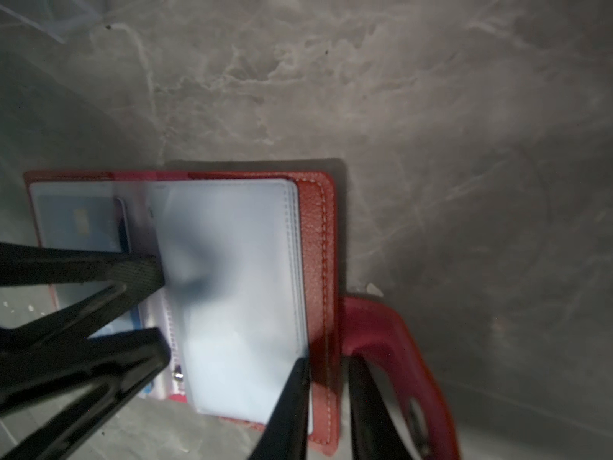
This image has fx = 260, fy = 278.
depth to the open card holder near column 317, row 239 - 8.9 cm
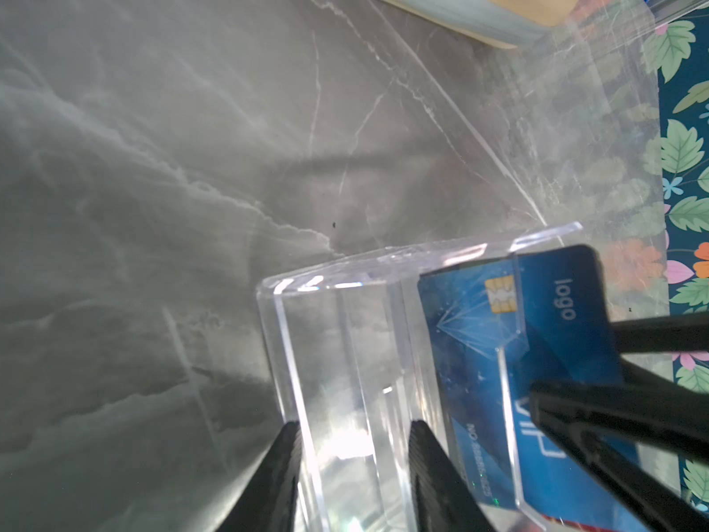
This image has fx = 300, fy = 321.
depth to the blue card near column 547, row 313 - 8.6 cm
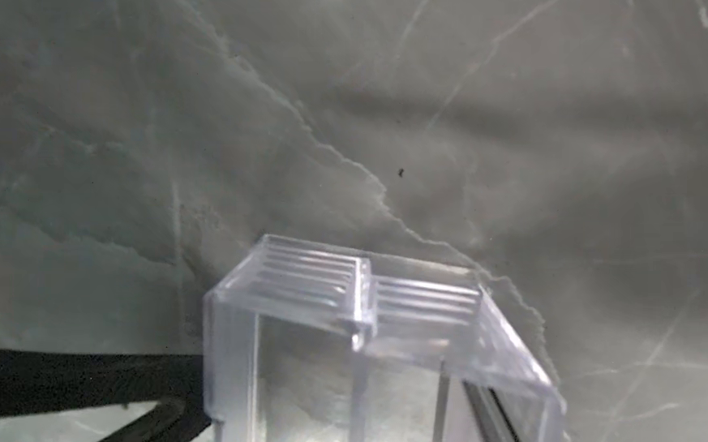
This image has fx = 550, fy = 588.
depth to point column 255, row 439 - 15.9 cm
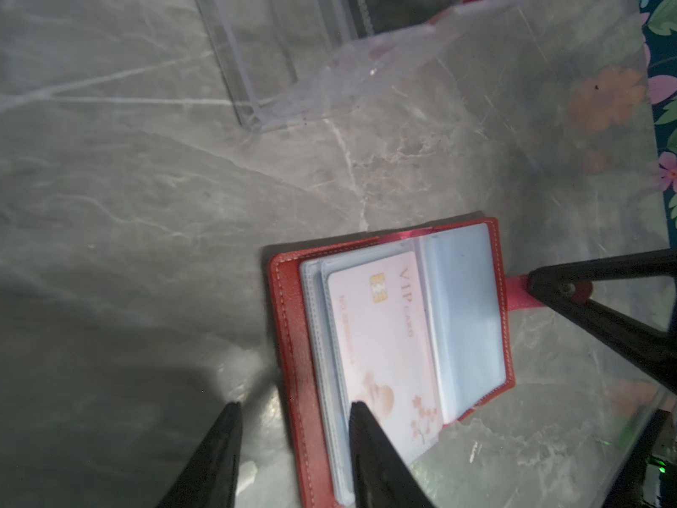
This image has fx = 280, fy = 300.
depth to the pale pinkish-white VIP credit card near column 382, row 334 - 13.7 cm
